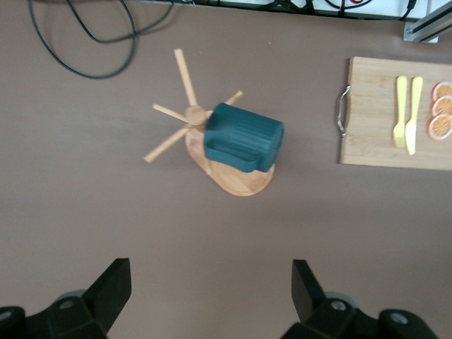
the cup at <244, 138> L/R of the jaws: right
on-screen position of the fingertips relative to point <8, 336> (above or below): above
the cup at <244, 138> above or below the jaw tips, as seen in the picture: above
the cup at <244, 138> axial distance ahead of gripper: 21.5 centimeters
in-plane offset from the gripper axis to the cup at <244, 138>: right: 3.1 centimeters, up: 8.9 centimeters
